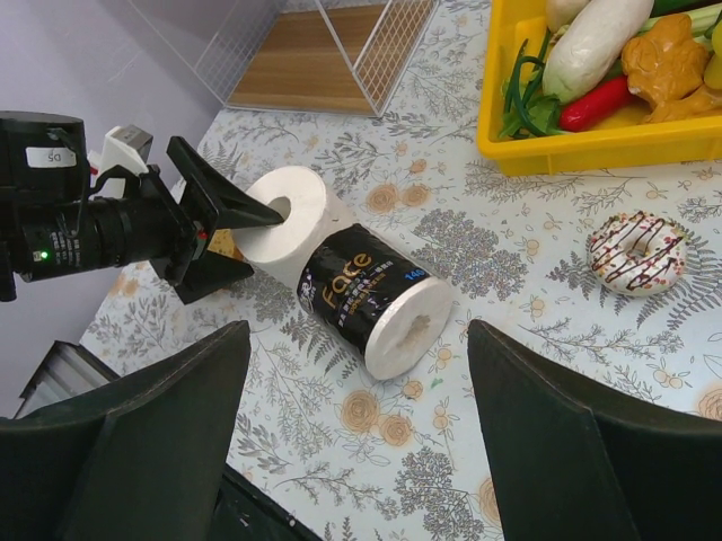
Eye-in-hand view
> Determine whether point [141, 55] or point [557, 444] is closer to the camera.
Point [557, 444]
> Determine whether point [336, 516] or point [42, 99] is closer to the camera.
Point [336, 516]
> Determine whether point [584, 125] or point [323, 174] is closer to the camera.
Point [584, 125]
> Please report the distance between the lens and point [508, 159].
0.422 m
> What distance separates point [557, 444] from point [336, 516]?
0.370 m
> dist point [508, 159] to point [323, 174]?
0.241 m
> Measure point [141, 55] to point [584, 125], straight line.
0.613 m
